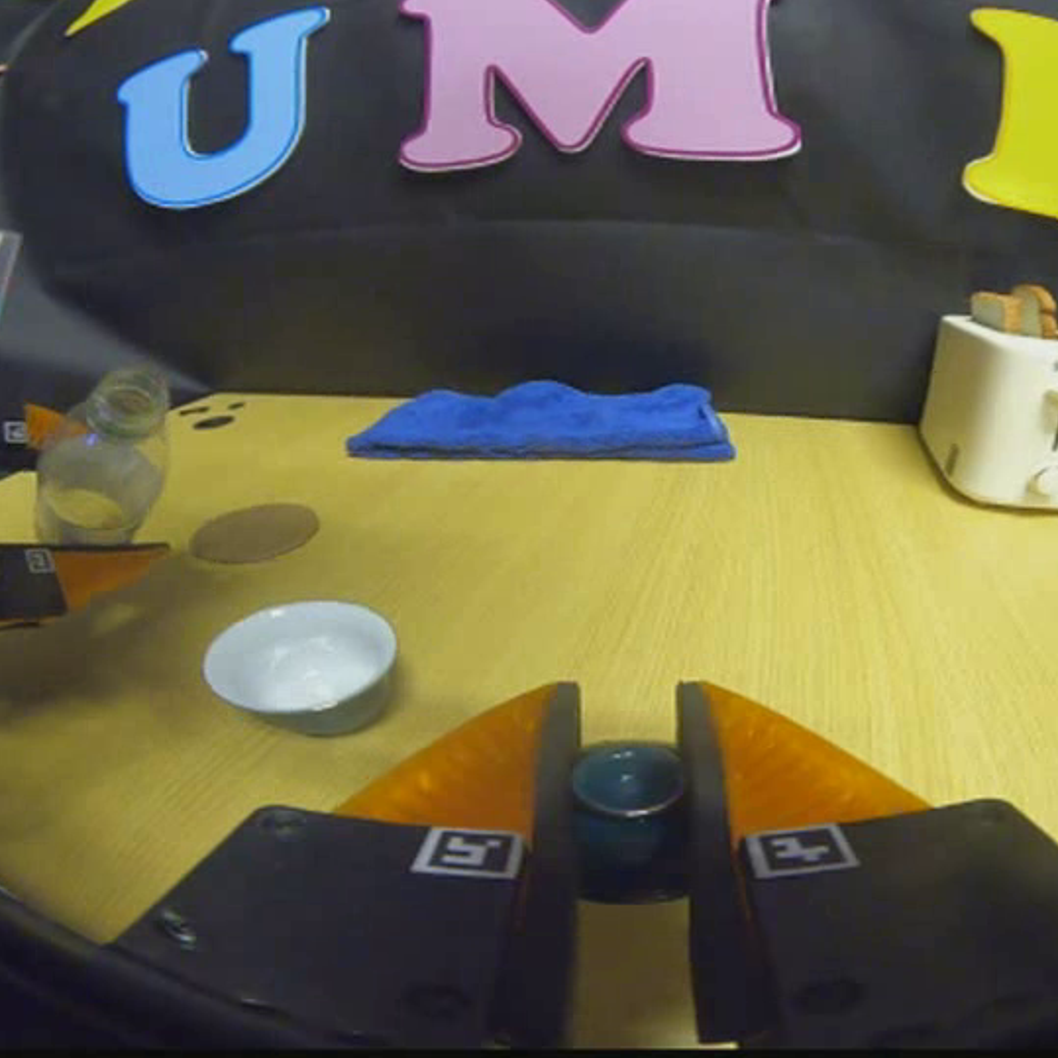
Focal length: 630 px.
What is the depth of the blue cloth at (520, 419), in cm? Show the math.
Real size ≈ 33.8 cm
Edge pixels: (379, 419), (721, 421)
Apparent size = √((721 - 379)² + (421 - 419)²) = 342 px
Distance = focal length × real size / apparent size = 630 × 33.8 / 342 = 62.3 cm
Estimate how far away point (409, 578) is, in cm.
36.5
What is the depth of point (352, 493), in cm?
47.8
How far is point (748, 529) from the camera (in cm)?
42.3
